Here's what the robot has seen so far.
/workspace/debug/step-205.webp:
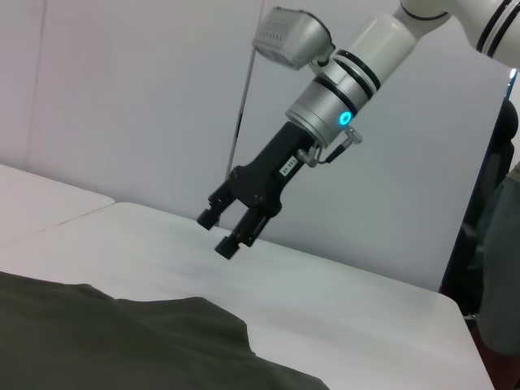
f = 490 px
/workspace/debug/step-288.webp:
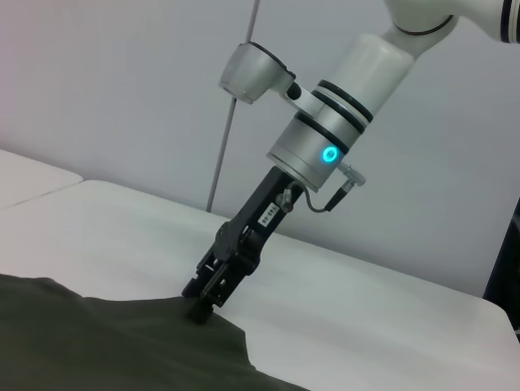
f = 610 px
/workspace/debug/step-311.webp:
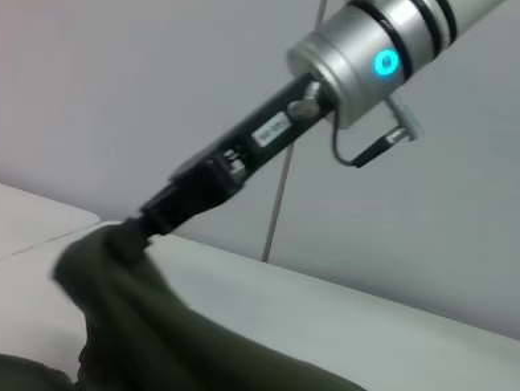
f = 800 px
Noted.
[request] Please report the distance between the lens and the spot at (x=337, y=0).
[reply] 81.1 centimeters.
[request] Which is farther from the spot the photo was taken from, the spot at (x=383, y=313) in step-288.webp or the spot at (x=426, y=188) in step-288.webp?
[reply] The spot at (x=426, y=188) in step-288.webp.
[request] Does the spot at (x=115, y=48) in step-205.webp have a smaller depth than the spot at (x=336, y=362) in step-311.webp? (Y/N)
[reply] N.
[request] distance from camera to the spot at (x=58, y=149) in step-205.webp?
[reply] 92.2 centimeters.
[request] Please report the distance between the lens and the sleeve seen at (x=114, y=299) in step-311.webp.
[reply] 48.2 centimeters.
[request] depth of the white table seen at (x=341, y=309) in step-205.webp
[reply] 65.7 centimeters.
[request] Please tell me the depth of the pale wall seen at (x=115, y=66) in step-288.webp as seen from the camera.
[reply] 86.2 centimeters.
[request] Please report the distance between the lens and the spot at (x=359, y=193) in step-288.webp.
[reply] 83.4 centimeters.
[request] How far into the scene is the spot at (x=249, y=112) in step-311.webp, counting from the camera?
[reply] 85.6 centimeters.
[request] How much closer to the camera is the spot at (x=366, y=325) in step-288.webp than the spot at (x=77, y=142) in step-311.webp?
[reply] 28.3 centimeters.
